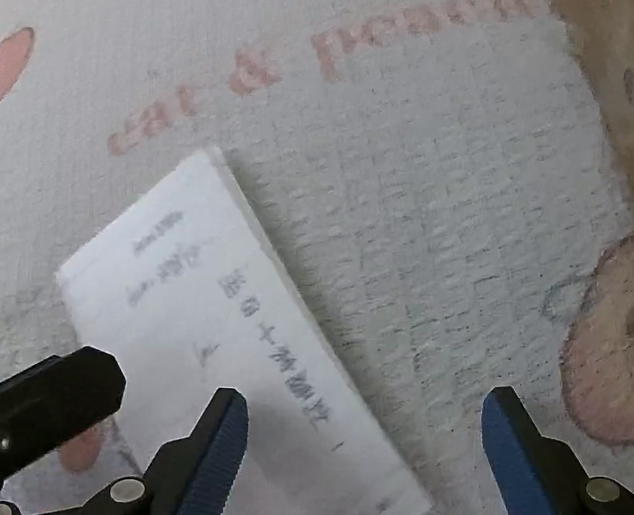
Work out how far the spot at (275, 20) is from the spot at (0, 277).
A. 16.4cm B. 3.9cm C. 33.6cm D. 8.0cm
A.
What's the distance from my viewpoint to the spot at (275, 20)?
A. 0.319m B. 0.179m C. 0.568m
B.
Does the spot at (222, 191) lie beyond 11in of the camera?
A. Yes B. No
B.
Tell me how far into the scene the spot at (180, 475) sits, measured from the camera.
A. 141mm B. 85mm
B.
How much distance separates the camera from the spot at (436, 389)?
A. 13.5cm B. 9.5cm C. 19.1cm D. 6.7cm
A.
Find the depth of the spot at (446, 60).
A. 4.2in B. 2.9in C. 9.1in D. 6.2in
D.
